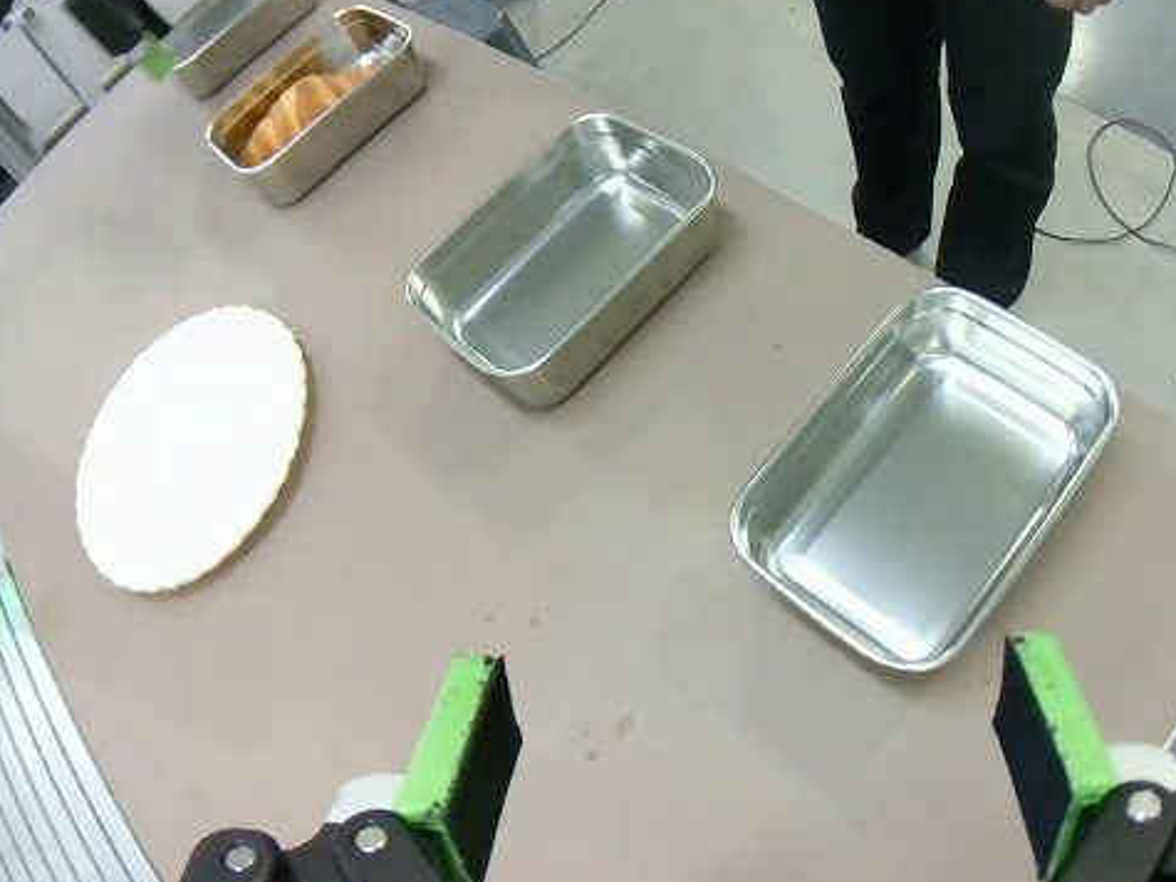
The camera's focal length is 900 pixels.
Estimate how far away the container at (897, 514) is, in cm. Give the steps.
Actual size ~ 13.0 cm
Edge pixels: (820, 399), (1034, 550)
Size in pixels = sqrt((1034 - 820)**2 + (550 - 399)**2) = 262 px
Depth = focal length * actual size / size in pixels = 900 * 13.0 / 262 = 44.7 cm
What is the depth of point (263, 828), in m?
0.442
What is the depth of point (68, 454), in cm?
60.6
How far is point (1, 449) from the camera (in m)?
0.628
